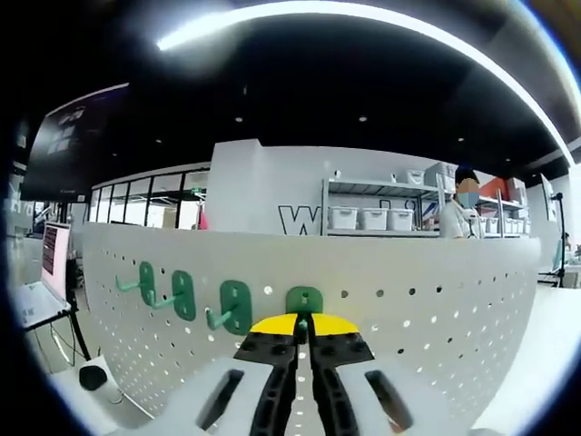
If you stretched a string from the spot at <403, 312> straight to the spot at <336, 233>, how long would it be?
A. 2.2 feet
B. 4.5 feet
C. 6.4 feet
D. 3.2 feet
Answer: C. 6.4 feet
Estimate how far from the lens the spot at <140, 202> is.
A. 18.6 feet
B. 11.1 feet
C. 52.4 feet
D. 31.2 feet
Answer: B. 11.1 feet
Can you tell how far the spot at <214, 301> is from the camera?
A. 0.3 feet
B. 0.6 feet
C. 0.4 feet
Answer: C. 0.4 feet
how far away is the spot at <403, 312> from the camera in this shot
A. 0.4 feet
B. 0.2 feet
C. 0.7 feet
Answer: A. 0.4 feet
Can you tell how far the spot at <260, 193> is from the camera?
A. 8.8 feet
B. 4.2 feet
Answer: A. 8.8 feet
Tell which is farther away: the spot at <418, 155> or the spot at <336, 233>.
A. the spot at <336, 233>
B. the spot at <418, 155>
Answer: B. the spot at <418, 155>
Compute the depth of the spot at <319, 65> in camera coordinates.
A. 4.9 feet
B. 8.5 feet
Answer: A. 4.9 feet
